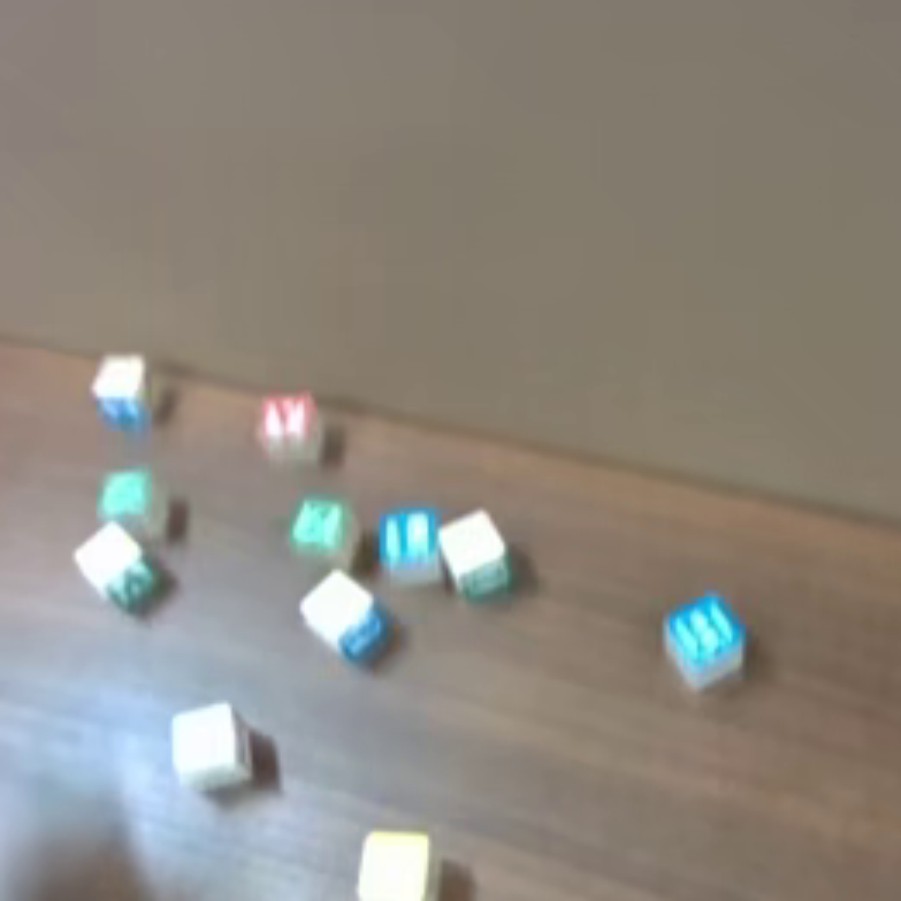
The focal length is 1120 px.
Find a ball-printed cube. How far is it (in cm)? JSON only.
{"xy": [702, 633], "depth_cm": 55.1}
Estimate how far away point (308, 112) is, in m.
0.51
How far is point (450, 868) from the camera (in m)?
0.53
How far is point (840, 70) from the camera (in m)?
0.40
